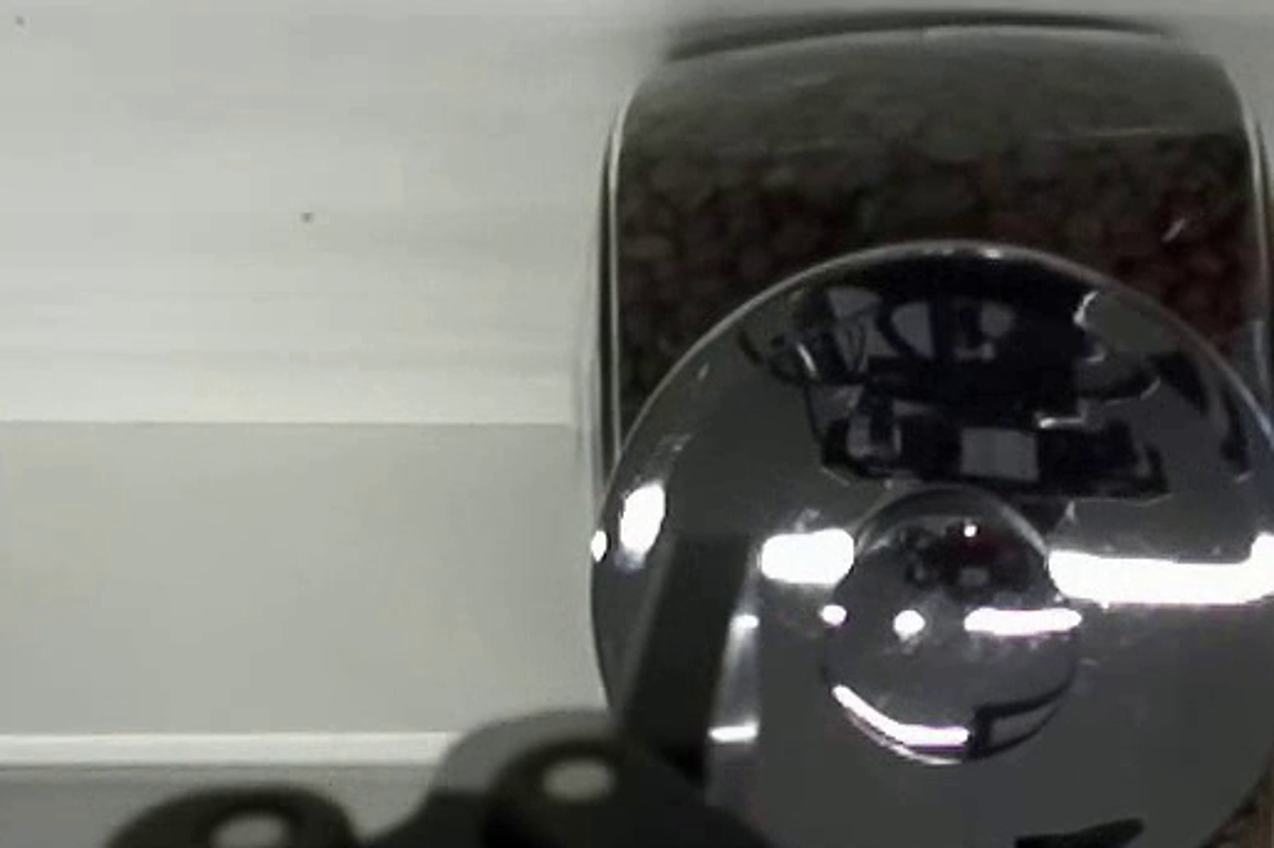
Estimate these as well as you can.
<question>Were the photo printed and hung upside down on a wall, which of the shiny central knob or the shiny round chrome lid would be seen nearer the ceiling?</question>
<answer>The shiny central knob</answer>
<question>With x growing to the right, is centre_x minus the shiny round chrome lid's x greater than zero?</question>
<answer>No</answer>
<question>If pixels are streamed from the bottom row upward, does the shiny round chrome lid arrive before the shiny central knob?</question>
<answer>No</answer>
